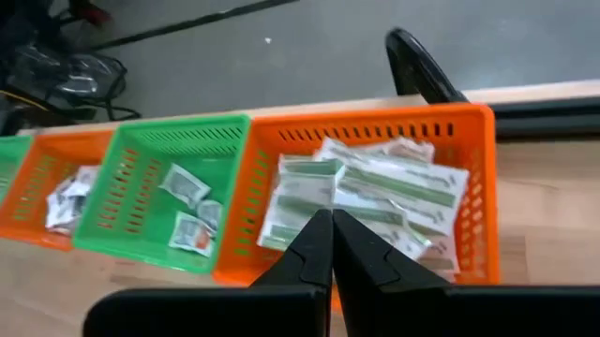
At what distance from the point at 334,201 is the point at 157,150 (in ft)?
0.678

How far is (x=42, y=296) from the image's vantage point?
326 millimetres

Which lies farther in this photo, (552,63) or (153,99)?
(153,99)

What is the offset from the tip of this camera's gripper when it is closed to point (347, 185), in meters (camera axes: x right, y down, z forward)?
(0.014, -0.008, 0.074)

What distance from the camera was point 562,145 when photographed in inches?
7.19

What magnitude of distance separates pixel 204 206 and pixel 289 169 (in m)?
0.100

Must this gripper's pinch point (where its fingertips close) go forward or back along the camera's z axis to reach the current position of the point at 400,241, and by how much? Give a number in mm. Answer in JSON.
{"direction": "forward", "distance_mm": 46}

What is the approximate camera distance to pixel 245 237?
8.06 inches

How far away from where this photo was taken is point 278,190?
205 millimetres

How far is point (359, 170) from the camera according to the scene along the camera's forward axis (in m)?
0.183

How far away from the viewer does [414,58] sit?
0.196 metres

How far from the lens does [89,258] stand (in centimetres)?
31.9

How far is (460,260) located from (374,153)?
0.076 metres

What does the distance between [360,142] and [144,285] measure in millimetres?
233

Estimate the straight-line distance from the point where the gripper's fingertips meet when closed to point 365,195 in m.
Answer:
0.070

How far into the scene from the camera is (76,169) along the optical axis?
0.368m

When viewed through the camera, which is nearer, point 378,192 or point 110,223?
point 378,192

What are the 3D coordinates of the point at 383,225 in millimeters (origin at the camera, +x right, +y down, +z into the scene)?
(42, 31, 164)

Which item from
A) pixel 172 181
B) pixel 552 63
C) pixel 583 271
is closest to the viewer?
pixel 583 271

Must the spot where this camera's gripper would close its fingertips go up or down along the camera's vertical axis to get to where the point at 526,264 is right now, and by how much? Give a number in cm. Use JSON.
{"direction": "down", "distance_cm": 3.6}

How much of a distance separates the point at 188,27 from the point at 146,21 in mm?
534

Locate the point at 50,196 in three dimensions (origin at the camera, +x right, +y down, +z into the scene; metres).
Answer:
(-0.293, 0.032, 0.344)

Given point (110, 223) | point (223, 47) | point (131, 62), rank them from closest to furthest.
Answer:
point (110, 223)
point (223, 47)
point (131, 62)

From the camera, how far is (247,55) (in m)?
1.655

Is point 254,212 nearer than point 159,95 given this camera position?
Yes

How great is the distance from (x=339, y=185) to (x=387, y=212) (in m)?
0.034

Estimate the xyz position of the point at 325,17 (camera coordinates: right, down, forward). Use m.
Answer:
(0.100, -0.760, 1.522)
